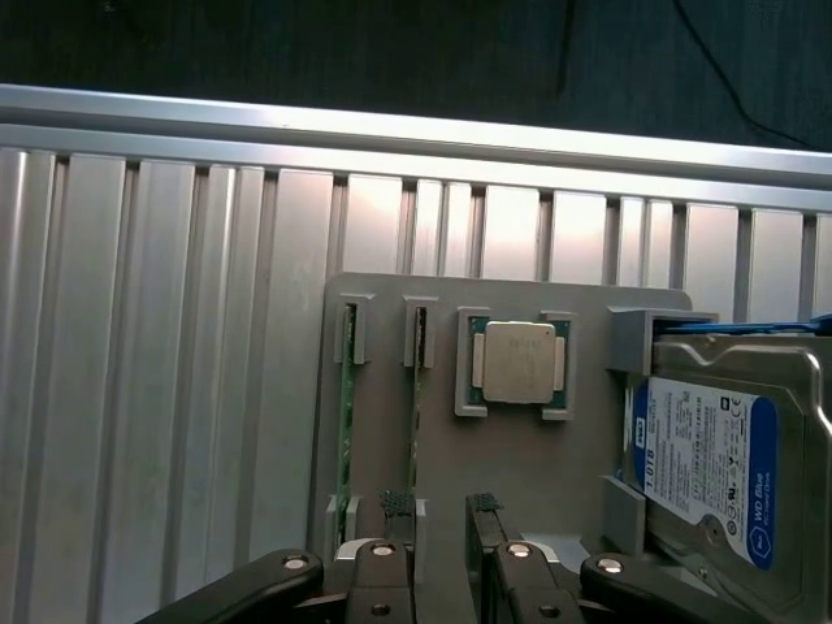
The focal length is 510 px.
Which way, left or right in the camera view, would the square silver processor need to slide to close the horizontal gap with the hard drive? right
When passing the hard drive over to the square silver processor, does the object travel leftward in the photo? yes
